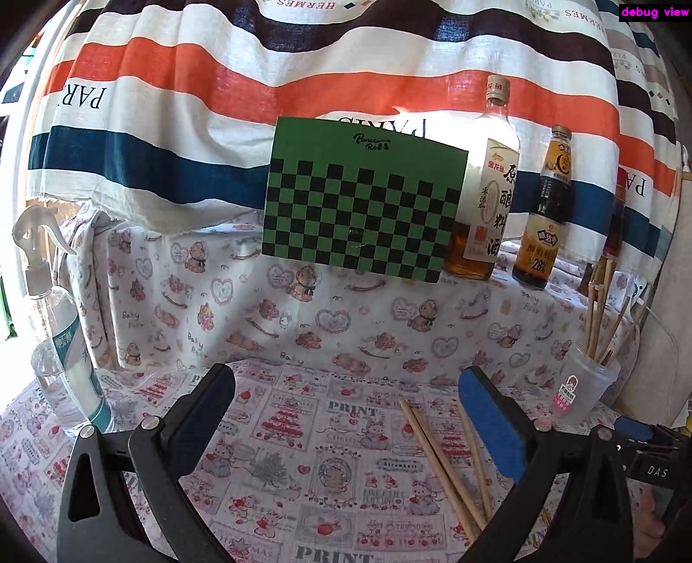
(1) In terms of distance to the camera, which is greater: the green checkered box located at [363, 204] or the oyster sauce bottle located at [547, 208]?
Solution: the oyster sauce bottle
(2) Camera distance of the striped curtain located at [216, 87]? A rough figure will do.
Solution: 22 centimetres
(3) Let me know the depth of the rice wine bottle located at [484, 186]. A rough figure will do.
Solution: 24 centimetres
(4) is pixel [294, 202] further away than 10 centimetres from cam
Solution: yep
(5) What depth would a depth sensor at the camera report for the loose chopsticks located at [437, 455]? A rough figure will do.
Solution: 21 centimetres
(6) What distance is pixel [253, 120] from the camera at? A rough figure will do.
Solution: 26 centimetres
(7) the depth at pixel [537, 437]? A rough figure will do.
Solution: 6 centimetres
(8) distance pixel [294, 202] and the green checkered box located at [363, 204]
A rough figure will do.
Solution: 6 centimetres
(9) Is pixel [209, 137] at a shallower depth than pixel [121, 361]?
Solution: yep
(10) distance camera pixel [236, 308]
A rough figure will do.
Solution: 28 centimetres
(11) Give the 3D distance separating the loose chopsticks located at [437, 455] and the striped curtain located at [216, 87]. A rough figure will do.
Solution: 47 centimetres
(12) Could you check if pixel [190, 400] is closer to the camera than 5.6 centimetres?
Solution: nope
